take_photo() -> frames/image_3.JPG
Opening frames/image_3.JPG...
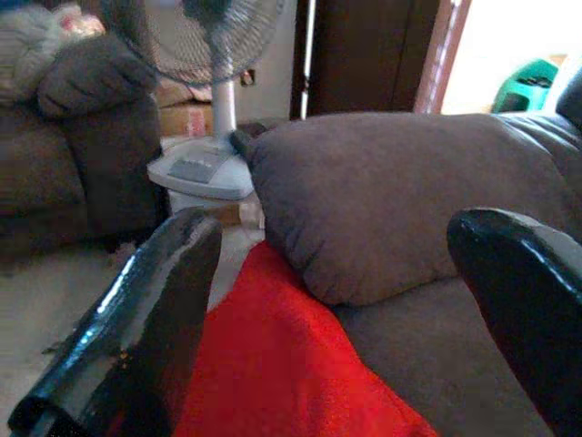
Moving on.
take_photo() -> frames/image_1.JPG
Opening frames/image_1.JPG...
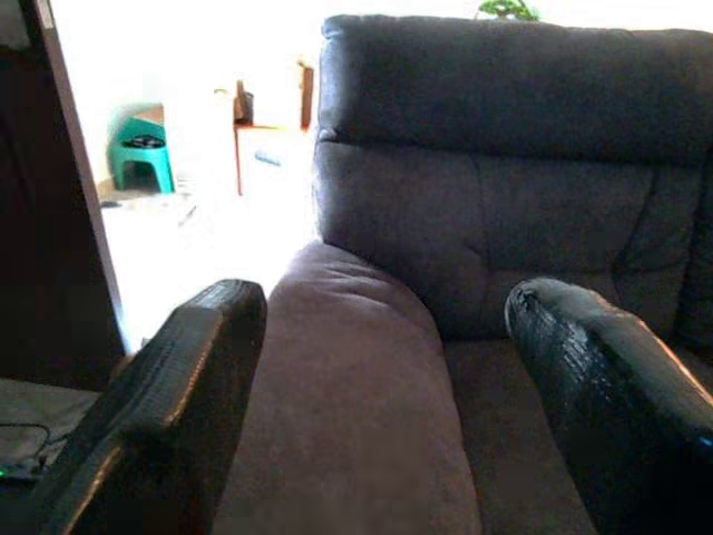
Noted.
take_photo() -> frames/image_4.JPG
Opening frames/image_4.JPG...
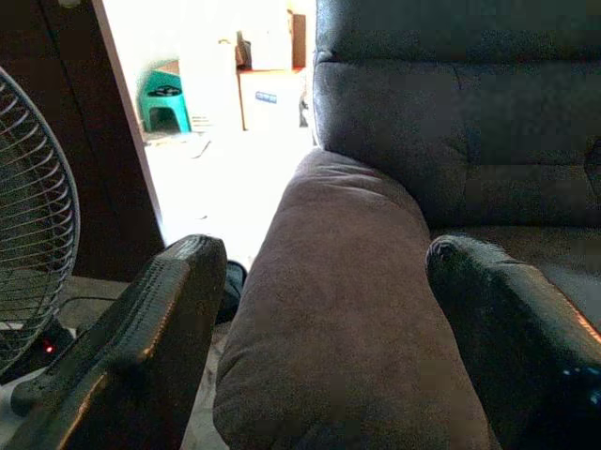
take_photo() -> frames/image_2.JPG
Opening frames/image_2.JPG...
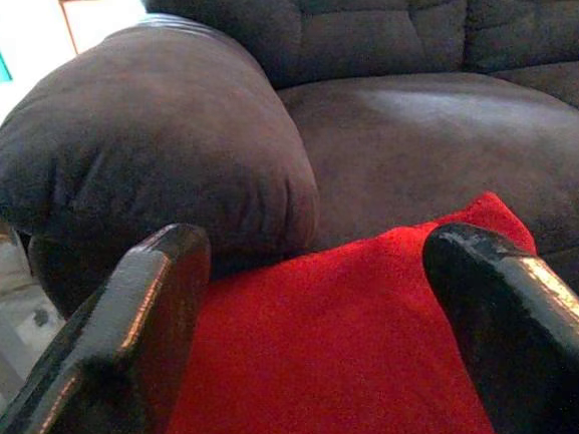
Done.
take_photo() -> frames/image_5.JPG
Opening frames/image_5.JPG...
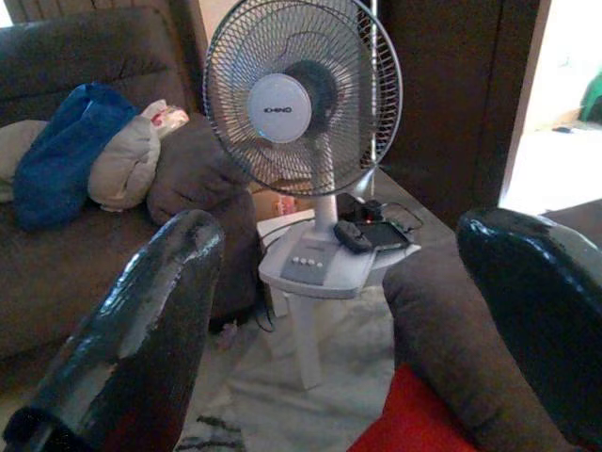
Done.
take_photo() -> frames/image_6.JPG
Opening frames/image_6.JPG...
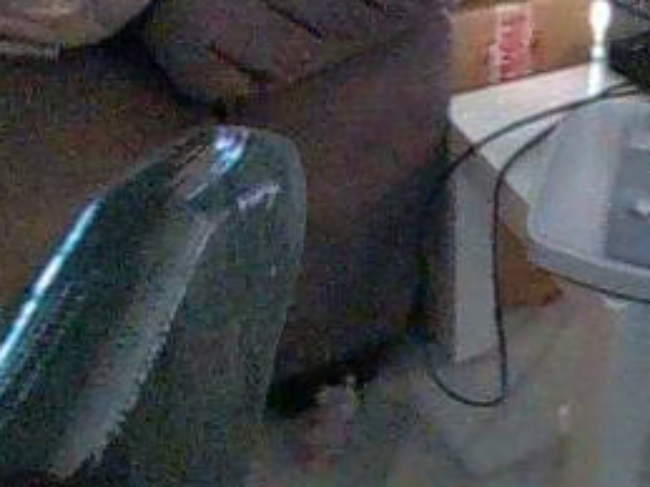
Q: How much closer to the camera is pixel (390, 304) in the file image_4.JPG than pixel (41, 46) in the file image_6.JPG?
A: 19.2 inches
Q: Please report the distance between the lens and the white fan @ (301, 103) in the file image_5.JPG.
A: approx. 22.1 inches
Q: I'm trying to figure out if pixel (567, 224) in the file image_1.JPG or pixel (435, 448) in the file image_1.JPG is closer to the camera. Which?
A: pixel (435, 448) in the file image_1.JPG
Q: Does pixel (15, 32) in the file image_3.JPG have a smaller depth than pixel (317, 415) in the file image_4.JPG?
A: no
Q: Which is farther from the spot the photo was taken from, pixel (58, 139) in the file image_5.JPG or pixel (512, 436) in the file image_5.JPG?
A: pixel (58, 139) in the file image_5.JPG
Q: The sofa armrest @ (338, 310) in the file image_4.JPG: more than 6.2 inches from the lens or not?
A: yes
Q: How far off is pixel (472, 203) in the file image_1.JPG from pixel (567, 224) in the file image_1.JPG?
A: approx. 6.7 inches
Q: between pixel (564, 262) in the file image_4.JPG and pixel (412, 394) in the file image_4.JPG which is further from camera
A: pixel (564, 262) in the file image_4.JPG
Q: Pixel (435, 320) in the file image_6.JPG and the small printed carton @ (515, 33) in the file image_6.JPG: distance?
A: approx. 13.2 inches
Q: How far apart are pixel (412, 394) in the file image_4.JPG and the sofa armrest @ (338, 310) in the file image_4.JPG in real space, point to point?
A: approx. 4.0 inches
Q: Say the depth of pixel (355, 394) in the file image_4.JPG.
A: approx. 12.6 inches
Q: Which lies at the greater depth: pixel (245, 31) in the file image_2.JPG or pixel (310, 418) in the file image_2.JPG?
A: pixel (245, 31) in the file image_2.JPG
